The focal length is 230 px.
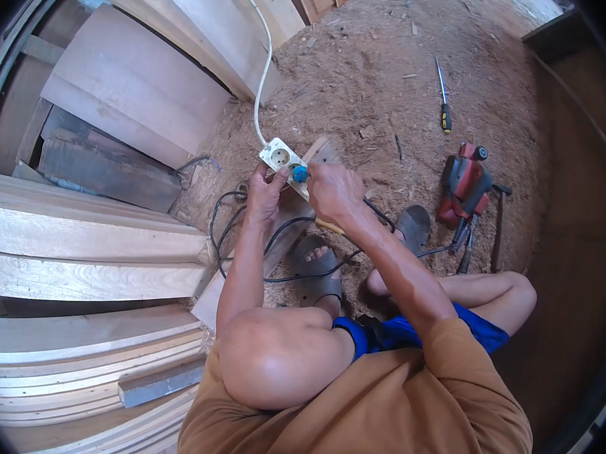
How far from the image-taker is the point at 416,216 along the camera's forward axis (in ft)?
1.903

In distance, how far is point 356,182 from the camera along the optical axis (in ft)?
1.238

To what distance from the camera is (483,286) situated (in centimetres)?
41.7

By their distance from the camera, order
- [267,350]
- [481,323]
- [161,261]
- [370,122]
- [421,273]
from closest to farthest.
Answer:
[267,350] < [421,273] < [481,323] < [161,261] < [370,122]

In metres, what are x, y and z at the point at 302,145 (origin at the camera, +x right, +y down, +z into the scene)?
(-0.001, -0.217, 0.596)

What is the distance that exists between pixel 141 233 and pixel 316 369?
45.5 centimetres

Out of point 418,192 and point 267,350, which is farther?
point 418,192

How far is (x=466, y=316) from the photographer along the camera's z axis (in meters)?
0.387

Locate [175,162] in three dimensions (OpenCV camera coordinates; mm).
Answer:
(-404, -206, 642)

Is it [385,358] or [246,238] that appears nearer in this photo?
[385,358]

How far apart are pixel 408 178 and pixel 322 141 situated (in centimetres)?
26.4

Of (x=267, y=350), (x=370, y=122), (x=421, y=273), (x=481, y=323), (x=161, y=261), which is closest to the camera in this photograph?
(x=267, y=350)

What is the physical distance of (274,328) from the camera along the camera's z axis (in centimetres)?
24.8

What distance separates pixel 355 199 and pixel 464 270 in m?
0.484

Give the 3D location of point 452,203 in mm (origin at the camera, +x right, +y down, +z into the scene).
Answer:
(410, -67, 541)

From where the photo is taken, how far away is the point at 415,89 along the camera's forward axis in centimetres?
58.2

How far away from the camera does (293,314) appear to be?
0.945 feet

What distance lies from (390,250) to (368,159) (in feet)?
1.163

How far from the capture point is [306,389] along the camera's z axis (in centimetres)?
22.0

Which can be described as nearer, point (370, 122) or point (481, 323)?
point (481, 323)

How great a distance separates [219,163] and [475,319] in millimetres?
791

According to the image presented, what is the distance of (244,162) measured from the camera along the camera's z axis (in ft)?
2.088

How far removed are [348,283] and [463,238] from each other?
384mm
